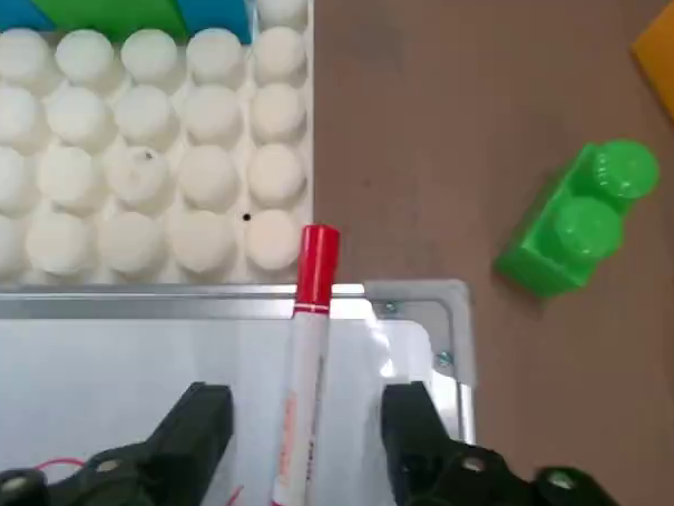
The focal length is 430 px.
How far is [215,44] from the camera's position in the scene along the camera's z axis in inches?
8.18

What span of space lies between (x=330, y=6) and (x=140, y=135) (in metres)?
0.142

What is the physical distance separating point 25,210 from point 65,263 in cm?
3.5

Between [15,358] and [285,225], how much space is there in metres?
0.129

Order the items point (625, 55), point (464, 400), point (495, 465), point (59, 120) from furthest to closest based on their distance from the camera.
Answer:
point (625, 55) → point (59, 120) → point (464, 400) → point (495, 465)

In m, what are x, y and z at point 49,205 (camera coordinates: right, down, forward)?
(-0.129, -0.021, 0.193)

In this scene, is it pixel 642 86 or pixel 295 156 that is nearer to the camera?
pixel 295 156

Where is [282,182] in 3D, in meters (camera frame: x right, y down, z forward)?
(-0.024, -0.031, 0.190)

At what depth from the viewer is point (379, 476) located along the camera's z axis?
17.1cm

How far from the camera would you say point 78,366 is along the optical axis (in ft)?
0.594

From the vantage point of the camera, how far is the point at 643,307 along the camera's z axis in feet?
0.708

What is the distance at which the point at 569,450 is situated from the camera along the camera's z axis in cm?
19.8

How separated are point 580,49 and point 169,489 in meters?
0.296

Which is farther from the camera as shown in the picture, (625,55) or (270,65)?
(625,55)

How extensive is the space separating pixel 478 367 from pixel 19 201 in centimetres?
22.5

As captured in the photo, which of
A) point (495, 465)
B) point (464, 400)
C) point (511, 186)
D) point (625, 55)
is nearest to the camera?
point (495, 465)

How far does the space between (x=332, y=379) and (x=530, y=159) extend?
6.30 inches

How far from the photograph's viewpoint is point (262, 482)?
171 millimetres

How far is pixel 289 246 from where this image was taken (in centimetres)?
18.2

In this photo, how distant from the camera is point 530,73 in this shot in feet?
0.818

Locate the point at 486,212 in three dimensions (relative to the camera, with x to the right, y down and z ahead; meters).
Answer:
(0.079, -0.021, 0.228)

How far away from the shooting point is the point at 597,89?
247 mm

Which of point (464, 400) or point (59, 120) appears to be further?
point (59, 120)
